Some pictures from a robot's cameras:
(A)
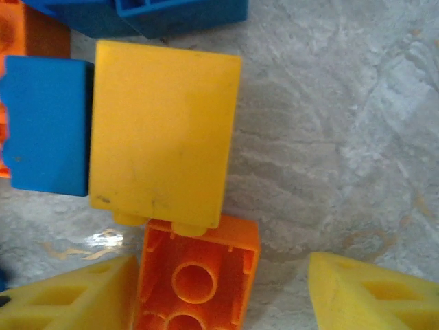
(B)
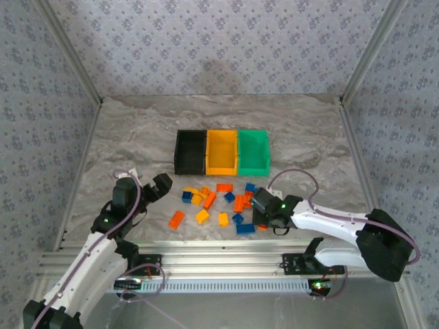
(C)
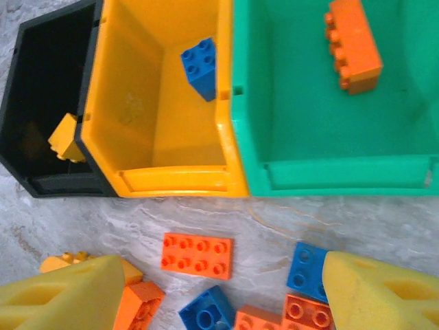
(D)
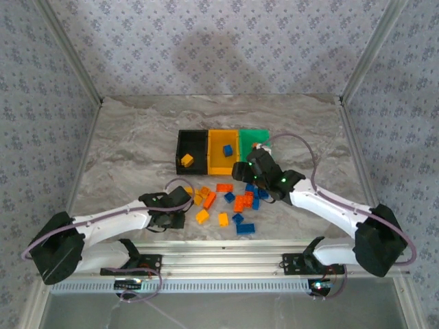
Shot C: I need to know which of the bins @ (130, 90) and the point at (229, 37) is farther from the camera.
the bins @ (130, 90)

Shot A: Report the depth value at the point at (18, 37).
about 71 millimeters

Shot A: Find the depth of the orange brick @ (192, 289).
about 79 millimeters

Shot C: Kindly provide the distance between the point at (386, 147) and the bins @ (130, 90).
about 211 millimeters

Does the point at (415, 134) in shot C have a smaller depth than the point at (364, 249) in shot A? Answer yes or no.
no

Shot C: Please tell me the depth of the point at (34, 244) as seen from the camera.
about 313 millimeters

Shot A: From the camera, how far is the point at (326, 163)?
about 88 millimeters

